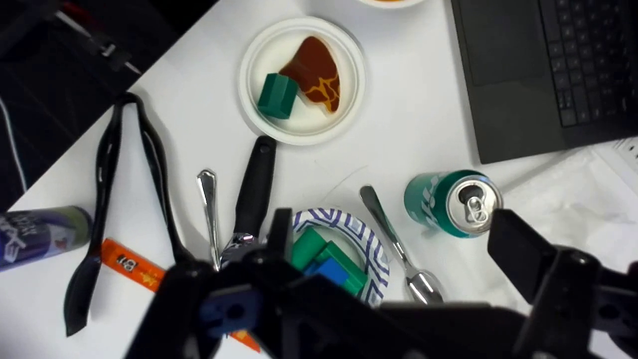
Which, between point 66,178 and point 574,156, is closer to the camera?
point 66,178

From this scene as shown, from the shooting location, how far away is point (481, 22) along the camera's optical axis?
1.461 ft

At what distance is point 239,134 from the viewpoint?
0.436 m

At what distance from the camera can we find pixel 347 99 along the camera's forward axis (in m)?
0.440

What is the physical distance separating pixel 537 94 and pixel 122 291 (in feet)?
1.802

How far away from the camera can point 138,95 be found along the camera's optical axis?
421 mm

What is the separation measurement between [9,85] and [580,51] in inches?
55.62

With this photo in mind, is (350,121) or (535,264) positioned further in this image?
(350,121)

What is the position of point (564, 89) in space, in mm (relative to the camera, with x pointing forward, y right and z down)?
(448, 296, -113)

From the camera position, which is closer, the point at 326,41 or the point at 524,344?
the point at 524,344

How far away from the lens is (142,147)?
1.393 feet

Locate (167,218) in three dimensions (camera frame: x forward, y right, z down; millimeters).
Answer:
(406, -172, 42)

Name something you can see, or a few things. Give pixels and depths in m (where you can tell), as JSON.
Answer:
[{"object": "plate", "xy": [309, 125], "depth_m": 0.441}, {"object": "dark green block", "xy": [278, 95], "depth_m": 0.402}, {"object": "green can", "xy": [451, 203], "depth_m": 0.337}, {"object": "blue block", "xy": [333, 271]}, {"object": "white bowl", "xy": [377, 259], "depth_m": 0.407}, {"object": "red-brown steak", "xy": [313, 62], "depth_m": 0.430}]

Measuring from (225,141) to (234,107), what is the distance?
41 mm

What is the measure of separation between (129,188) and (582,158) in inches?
21.68

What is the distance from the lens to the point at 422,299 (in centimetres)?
43.1

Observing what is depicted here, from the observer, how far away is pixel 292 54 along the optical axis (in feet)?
1.437

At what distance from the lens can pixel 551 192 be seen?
45.3 centimetres
